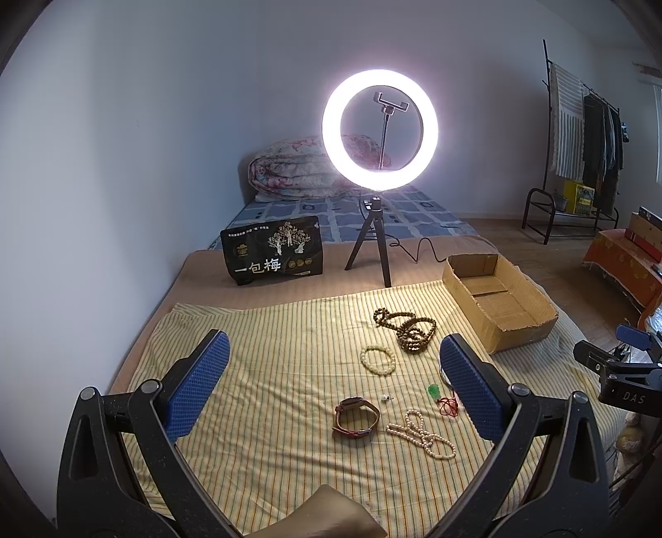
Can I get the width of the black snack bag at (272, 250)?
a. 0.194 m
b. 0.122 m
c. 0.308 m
b
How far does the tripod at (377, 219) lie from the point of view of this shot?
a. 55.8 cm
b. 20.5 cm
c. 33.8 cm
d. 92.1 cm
a
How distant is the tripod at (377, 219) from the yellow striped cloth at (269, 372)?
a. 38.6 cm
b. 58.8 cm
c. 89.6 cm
a
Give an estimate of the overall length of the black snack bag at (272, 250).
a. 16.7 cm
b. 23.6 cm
b
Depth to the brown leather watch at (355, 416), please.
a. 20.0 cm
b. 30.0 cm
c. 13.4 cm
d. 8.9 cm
b
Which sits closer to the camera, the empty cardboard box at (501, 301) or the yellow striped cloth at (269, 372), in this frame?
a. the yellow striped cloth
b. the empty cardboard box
a
